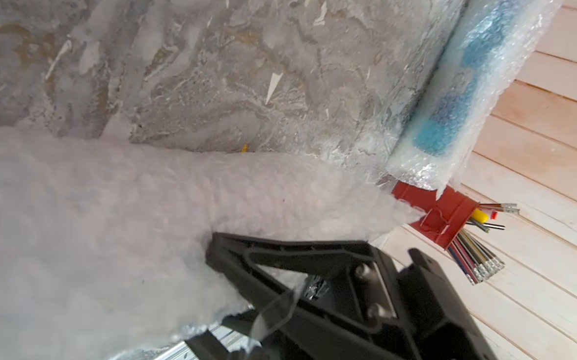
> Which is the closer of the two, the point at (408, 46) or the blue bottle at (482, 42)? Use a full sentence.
Comparing the point at (408, 46) with the blue bottle at (482, 42), the nearer to the camera is the point at (408, 46).
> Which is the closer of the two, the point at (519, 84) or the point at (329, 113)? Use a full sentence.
Comparing the point at (519, 84) with the point at (329, 113), the nearer to the camera is the point at (329, 113).
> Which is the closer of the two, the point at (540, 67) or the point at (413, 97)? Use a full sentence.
Comparing the point at (540, 67) with the point at (413, 97), the nearer to the camera is the point at (413, 97).
